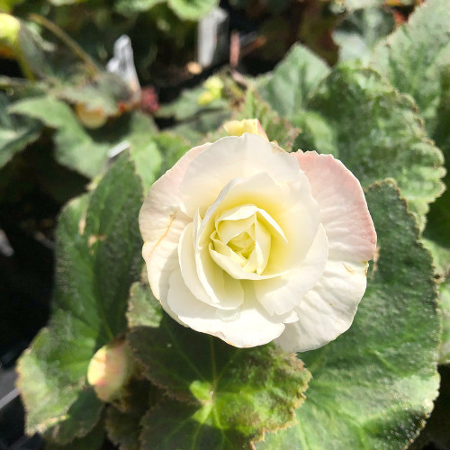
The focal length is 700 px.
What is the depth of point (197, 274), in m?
0.204
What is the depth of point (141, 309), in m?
0.257
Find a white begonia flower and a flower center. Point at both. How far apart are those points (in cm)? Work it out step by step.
White begonia flower: at (258, 243), depth ≈ 20.8 cm
Flower center: at (243, 239), depth ≈ 21.2 cm
Offset in the image plane ≈ 0.5 cm
Depth offset = 21.2 − 20.8 = 0.4 cm
Total distance = √(offset in the image plane² + depth offset²) = √(0.5² + 0.4²) = 0.6 cm
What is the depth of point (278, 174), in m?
0.201
